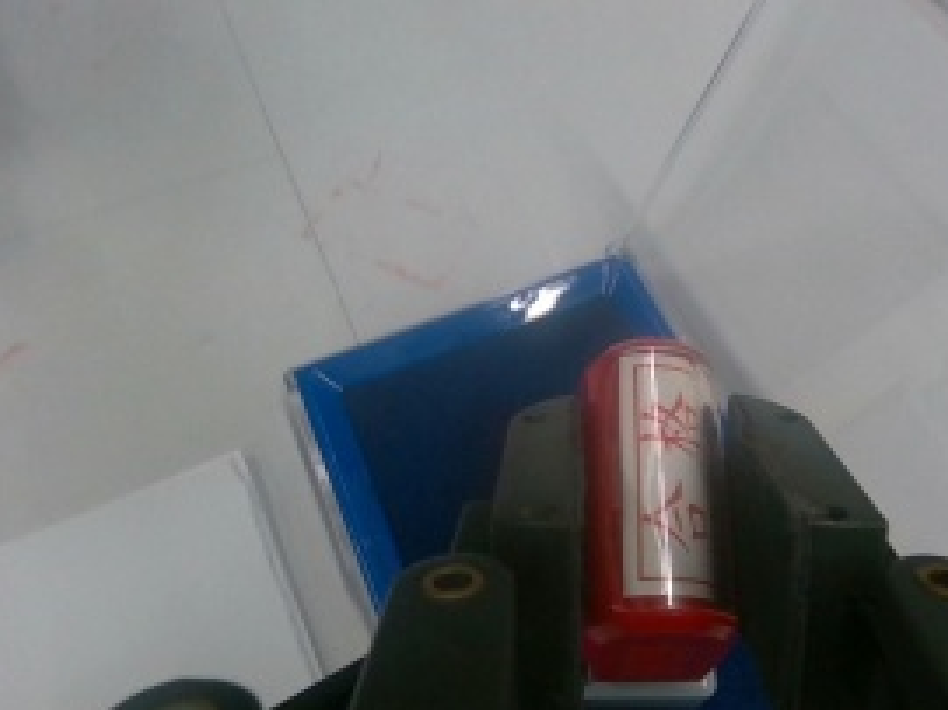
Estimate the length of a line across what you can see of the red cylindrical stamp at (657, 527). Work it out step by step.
Real size ≈ 4.4 cm
Edges: (654, 340), (660, 679)
Size in pixels = √((660 - 654)² + (679 - 340)²) = 339 px
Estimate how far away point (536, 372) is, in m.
0.172
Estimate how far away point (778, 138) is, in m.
0.158
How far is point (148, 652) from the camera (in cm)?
15.2
